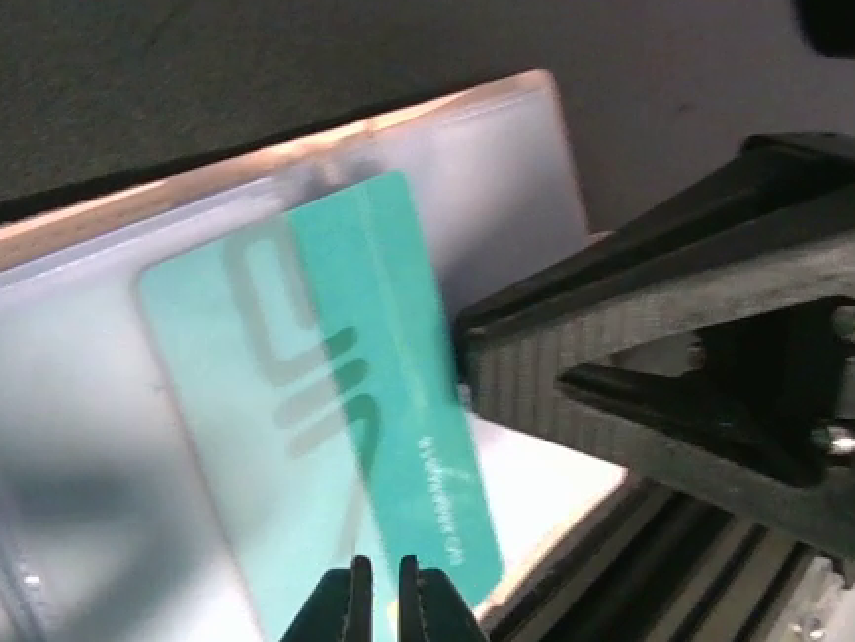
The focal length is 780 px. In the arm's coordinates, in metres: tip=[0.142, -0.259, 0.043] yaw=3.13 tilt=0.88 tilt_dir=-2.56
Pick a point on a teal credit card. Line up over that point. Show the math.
Teal credit card: pixel (297, 328)
Spot straight below the gripper: (256, 563)
Gap right in the picture ≈ 0.007 m
Gap up in the picture ≈ 0.035 m
Picture right, in the arm's axes = (cos(yaw), sin(yaw)) = (cos(3.13), sin(3.13)) = (-1.000, 0.012)
Picture up, in the arm's axes = (-sin(yaw), cos(yaw)) = (-0.012, -1.000)
Move = gap right · picture right + gap up · picture up = 0.007 · (-1.000, 0.012) + 0.035 · (-0.012, -1.000) = (-0.007, -0.035) m
Goal = tip + move = (0.142, -0.259) + (-0.007, -0.035) = (0.135, -0.294) m
Distance to move = √((-0.007)² + (-0.035)²) = 0.036 m
Lined up before the move (within 0.02 m)? 0.036 ≥ 0.02, so no
